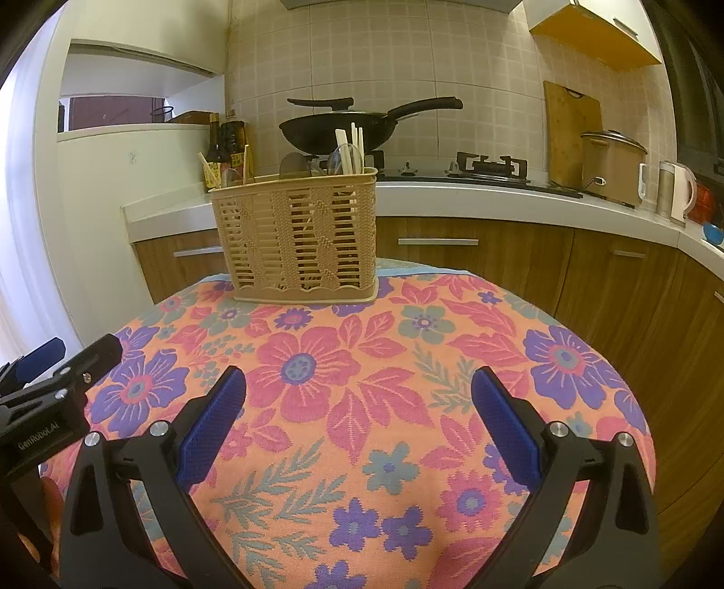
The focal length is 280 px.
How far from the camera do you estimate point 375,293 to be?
33.3 centimetres

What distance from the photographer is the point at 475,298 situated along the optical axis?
12.48 inches

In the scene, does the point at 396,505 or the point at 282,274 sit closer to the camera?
the point at 396,505

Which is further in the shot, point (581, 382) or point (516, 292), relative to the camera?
point (516, 292)

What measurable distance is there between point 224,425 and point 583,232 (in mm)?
632

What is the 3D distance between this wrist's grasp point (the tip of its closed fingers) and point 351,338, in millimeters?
136

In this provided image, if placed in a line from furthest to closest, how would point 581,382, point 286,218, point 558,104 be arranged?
point 558,104 > point 286,218 > point 581,382

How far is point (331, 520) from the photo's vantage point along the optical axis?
118 mm

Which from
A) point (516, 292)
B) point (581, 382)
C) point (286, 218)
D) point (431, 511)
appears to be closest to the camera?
point (431, 511)

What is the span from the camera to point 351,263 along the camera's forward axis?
30.2 cm

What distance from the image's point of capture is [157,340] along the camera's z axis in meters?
0.262

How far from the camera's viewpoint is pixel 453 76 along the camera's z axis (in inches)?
29.41

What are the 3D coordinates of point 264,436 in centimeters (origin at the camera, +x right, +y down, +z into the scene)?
(-6.8, 10.0, 17.0)

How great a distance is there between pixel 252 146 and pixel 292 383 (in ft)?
3.404

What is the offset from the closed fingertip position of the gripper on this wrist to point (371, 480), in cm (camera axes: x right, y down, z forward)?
(0.5, 7.6, 1.3)

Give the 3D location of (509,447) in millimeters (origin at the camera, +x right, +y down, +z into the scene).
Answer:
(46, 48, 68)

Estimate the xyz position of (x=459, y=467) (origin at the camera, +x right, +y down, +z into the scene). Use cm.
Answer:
(6.2, 10.9, 14.3)

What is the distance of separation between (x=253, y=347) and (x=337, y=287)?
0.379 feet

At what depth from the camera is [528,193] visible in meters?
0.412

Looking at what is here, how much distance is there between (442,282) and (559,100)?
1.077m

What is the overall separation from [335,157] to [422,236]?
0.776 ft

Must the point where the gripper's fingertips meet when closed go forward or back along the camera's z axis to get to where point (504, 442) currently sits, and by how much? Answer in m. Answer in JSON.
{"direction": "back", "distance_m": 0.057}

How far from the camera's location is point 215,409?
0.266ft

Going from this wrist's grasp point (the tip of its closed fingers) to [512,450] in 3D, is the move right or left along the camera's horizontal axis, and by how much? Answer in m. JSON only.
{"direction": "right", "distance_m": 0.045}

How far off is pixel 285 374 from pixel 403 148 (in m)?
0.934

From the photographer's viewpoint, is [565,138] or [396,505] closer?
[396,505]

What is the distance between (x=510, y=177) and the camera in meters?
0.595
